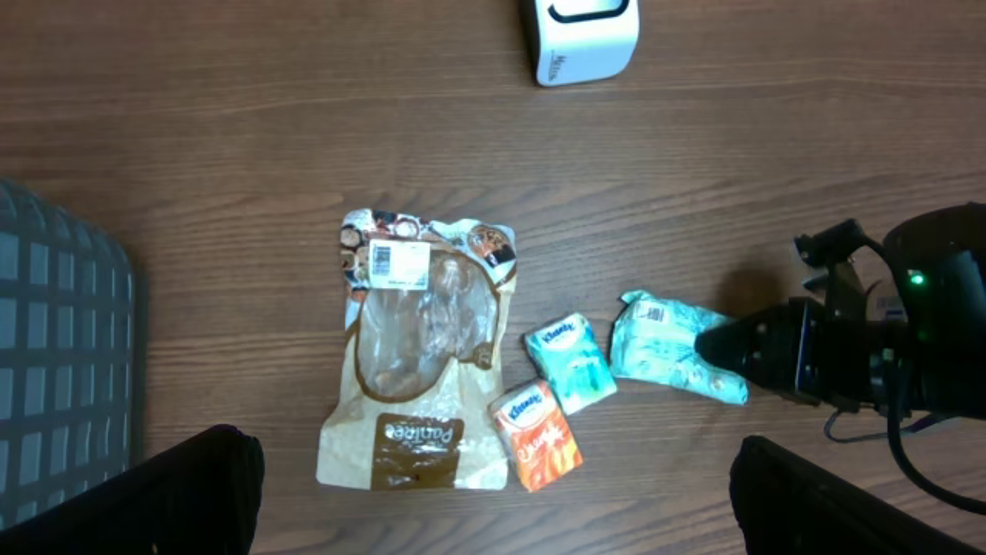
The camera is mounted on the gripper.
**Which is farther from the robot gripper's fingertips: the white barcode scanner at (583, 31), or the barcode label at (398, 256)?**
white barcode scanner

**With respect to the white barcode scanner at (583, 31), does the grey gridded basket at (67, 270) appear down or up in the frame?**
down

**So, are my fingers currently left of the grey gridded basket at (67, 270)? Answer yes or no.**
No

